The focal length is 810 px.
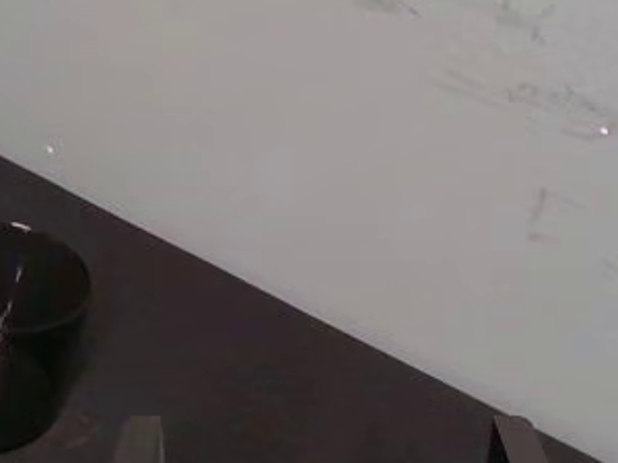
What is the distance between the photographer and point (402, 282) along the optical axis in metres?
0.44

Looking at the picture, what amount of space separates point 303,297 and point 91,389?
5.82 inches

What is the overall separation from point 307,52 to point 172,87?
0.08 metres

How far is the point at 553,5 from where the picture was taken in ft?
1.20

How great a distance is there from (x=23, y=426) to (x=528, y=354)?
0.851 ft

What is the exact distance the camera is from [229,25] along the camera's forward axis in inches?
16.19

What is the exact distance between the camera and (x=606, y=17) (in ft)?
1.19

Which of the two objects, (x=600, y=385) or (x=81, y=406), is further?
(x=600, y=385)

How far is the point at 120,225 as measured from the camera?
46.2 centimetres

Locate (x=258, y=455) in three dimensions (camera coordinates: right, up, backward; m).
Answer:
(-0.021, -0.094, -0.345)

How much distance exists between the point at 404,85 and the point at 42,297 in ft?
0.65

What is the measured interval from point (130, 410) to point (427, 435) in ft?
0.48

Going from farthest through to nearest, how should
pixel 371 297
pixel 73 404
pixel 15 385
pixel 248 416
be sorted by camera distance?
pixel 371 297, pixel 248 416, pixel 73 404, pixel 15 385

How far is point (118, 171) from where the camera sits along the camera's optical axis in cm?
46.2

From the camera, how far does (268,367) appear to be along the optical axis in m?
0.40

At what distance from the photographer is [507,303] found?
0.43 m

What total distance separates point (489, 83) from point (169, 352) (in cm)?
19.8

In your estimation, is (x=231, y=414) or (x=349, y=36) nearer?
(x=231, y=414)

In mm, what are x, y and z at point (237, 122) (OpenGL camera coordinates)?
(-38, 58, -430)

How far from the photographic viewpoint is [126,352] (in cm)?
37.1

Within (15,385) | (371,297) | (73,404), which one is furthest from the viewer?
(371,297)

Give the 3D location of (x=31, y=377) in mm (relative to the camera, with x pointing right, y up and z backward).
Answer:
(-95, -50, -279)
